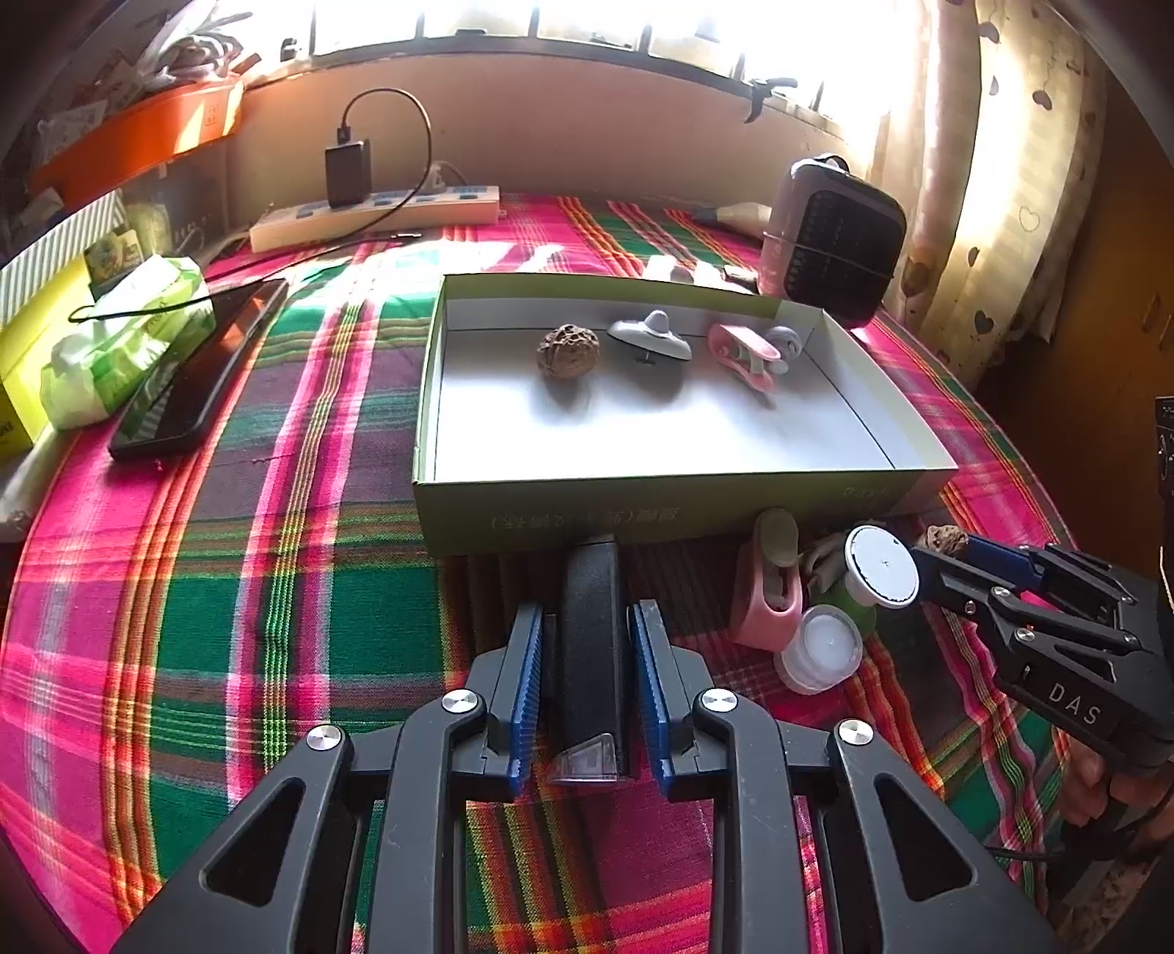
1. If you stood beside the camera facing the same way as the lens, which side is the power strip on, left or right?
a) right
b) left
b)
2. In a camera frame with z pointing forward, is the z-offset from the pink clip to the grey hook negative or positive?
a) positive
b) negative
a)
3. If the power strip tows the walnut behind it, which way is the pair heading in the image, left or right?
a) right
b) left
b)
4. If a push sent the walnut sliding away from the pink clip, which direction would it head from the camera's viewpoint, right or left?
a) right
b) left
b)
5. If this were one lens of a stereo pair, which would show the larger disparity between left and right images: the walnut or the power strip?
a) the power strip
b) the walnut
b)
